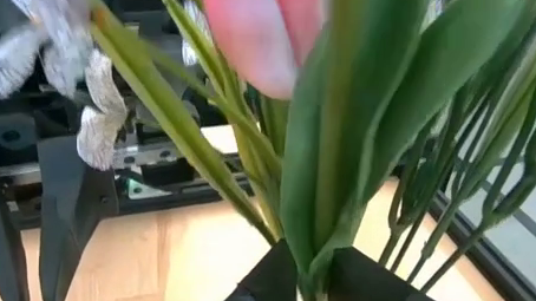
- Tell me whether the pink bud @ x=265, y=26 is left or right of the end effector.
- Left.
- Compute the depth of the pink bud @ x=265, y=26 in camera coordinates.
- 9.4 cm.
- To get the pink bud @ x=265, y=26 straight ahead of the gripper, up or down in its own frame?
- Up.
